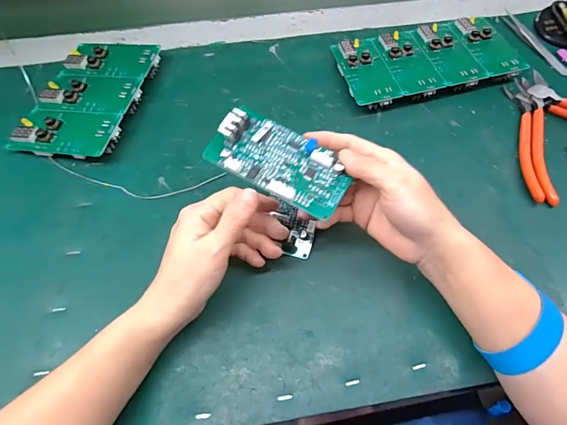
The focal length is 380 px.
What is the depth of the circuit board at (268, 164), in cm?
27.4
